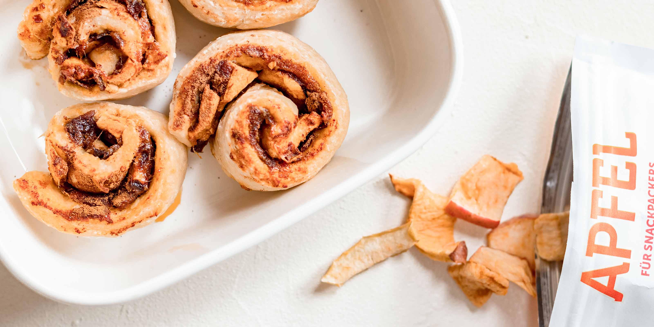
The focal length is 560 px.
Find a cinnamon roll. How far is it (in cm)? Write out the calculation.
Pixel: (261, 108)
Endpoints: (178, 77), (343, 139)
Size in the image = √((343 − 178)² + (139 − 77)²) = 176 px
Real size ≈ 6.6 cm
Distance = focal length × real size / size in the image = 560 × 6.6 / 176 = 21.0 cm
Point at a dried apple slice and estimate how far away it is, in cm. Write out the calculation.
Pixel: (369, 254)
Endpoints: (320, 280), (410, 225)
Size in the image = √((410 − 320)² + (280 − 225)²) = 105 px
Real size ≈ 4.7 cm
Distance = focal length × real size / size in the image = 560 × 4.7 / 105 = 25.1 cm
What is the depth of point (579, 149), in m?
0.234
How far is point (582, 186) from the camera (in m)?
0.233
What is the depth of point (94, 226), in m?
0.205
